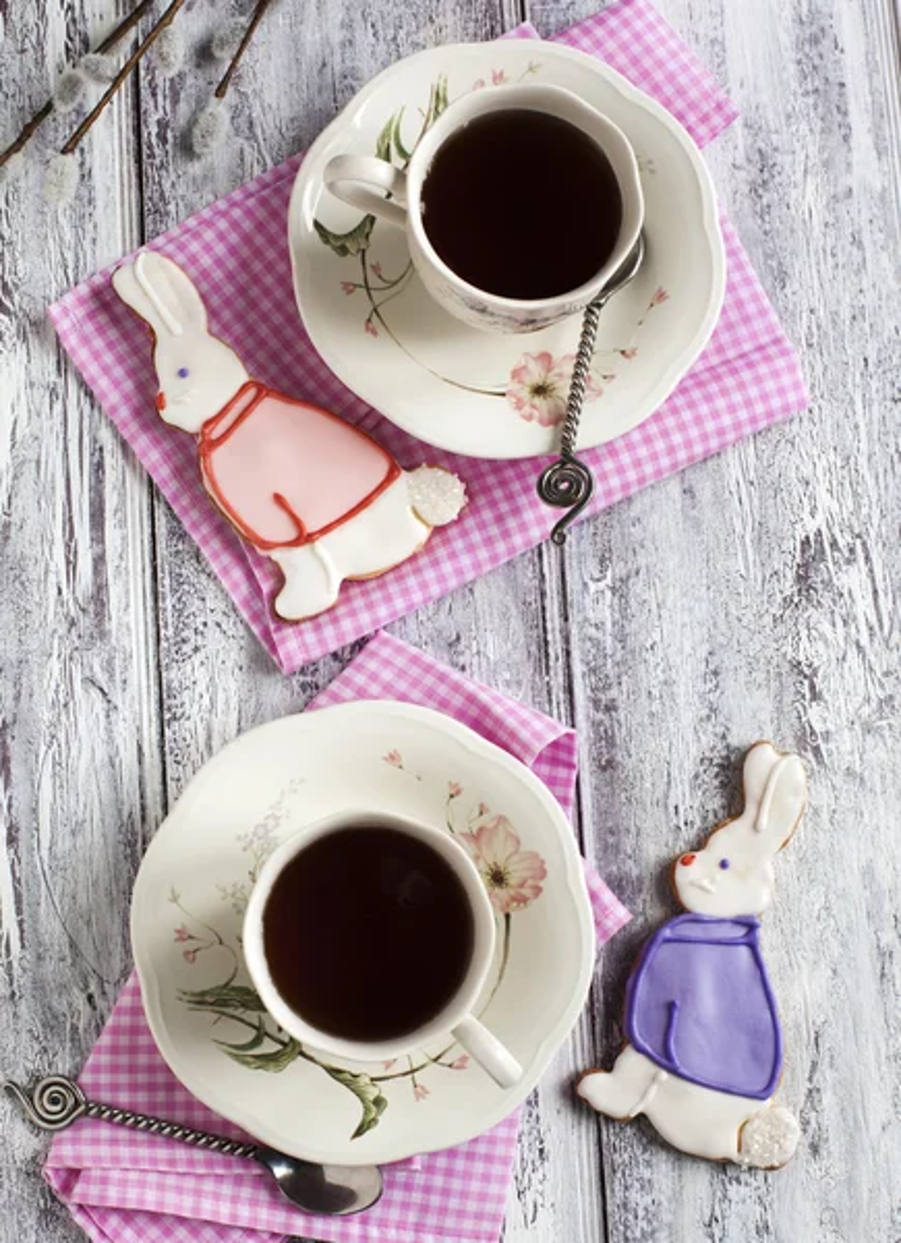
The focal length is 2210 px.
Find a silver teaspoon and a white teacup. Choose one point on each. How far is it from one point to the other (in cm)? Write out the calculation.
Silver teaspoon: at (566, 467), depth ~ 73.6 cm
White teacup: at (409, 206), depth ~ 67.8 cm
Difference across the image ~ 9.2 cm
Depth difference = 73.6 - 67.8 = 5.8 cm
Straight-line distance = sqrt(difference across the image**2 + depth difference**2) = sqrt(9.2**2 + 5.8**2) = 10.9 cm
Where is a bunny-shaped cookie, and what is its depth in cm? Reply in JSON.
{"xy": [715, 991], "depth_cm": 75.0}
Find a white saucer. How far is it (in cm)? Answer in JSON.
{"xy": [218, 898], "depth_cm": 69.4}
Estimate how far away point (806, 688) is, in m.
0.769
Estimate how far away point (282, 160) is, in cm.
76.6
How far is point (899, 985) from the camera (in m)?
0.765
